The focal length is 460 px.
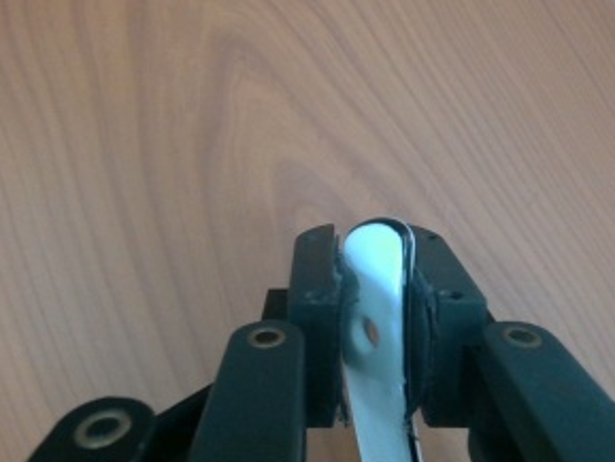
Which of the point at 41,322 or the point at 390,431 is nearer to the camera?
the point at 390,431

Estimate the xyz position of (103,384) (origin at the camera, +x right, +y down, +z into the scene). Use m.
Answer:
(-0.057, 0.043, 0.131)

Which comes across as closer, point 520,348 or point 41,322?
point 520,348

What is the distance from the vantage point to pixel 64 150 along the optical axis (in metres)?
0.149

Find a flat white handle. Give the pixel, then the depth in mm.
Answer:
(377, 407), 83 mm

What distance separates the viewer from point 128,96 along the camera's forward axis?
0.151 metres

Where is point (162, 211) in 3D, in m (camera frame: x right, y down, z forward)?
(-0.043, -0.006, 0.140)

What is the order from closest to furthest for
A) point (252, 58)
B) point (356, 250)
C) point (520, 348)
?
point (520, 348)
point (356, 250)
point (252, 58)

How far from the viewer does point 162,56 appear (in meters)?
0.153

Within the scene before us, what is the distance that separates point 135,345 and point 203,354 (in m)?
0.020

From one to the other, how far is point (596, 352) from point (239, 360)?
0.101 meters

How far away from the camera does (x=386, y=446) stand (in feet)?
0.272

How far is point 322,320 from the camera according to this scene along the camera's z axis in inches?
2.91

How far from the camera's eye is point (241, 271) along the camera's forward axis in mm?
133

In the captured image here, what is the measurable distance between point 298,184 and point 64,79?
8.7cm

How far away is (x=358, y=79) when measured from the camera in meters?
0.143

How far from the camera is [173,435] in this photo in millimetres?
62

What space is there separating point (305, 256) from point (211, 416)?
3.9 cm
